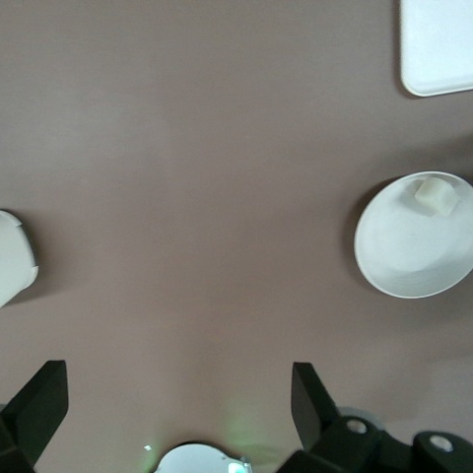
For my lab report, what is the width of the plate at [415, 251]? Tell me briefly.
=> Measured across, the plate at [415, 251] comes to 20.0 centimetres.
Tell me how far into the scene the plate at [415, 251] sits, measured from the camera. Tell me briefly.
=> The estimated depth of the plate at [415, 251] from the camera is 59.9 centimetres.
